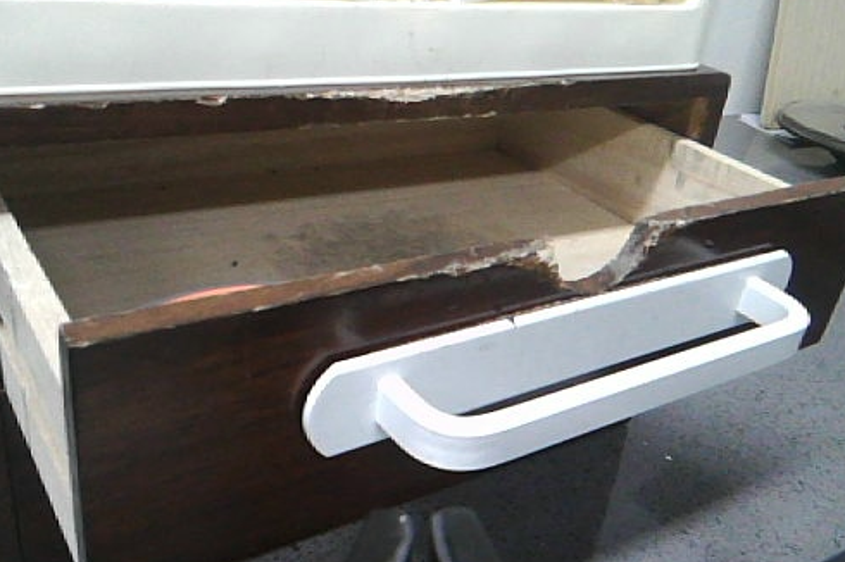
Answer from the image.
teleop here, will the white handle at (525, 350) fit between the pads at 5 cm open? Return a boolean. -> true
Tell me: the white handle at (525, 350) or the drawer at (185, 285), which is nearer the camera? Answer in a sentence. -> Looking at the white handle at (525, 350) and the drawer at (185, 285), what sits nearer the lens is the white handle.
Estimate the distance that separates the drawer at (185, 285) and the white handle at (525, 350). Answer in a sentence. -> The distance separating the drawer at (185, 285) and the white handle at (525, 350) is roughly 14.9 cm.
